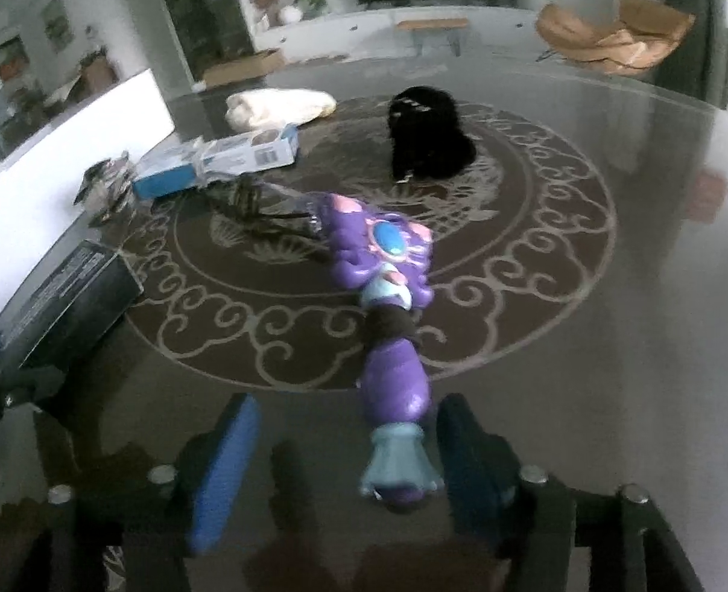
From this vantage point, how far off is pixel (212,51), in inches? It's about 103.8 in away.
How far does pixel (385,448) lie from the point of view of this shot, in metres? About 0.106 m.
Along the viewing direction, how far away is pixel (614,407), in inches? About 4.6 in from the camera.
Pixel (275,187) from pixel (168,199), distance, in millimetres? Close to 111 mm.
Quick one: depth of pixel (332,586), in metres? 0.093 m from the camera.
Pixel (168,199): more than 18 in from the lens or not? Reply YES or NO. NO
